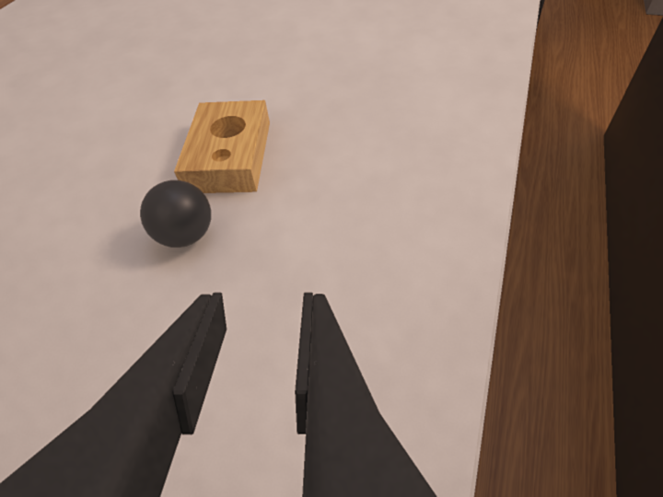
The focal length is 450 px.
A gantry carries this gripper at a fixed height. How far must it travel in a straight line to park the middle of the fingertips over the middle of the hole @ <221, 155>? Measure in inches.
7.9
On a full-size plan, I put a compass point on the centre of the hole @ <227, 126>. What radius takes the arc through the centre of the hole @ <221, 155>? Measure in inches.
1.3
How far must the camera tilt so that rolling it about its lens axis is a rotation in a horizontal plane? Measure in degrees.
38
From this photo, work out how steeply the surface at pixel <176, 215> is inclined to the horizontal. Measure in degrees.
51
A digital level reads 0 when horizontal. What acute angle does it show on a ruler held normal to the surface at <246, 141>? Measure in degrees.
90
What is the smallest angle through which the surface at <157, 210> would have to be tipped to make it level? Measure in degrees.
37
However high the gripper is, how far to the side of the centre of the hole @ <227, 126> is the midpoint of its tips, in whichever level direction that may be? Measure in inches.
9.1
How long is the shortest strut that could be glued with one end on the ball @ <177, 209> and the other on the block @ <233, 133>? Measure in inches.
0.7
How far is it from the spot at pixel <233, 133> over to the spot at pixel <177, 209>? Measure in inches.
4.6
